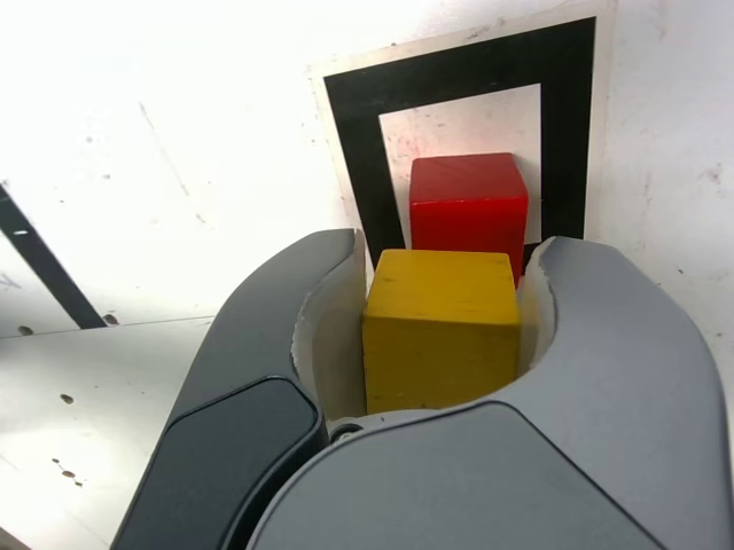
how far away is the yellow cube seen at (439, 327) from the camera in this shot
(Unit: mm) About 111 mm.
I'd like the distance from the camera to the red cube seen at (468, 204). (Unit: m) About 0.154 m.
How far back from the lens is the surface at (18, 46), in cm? About 17.7 cm.
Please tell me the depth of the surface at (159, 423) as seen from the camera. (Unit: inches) About 12.8 in.
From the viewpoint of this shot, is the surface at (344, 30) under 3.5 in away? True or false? False.
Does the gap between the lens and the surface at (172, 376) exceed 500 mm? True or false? False.
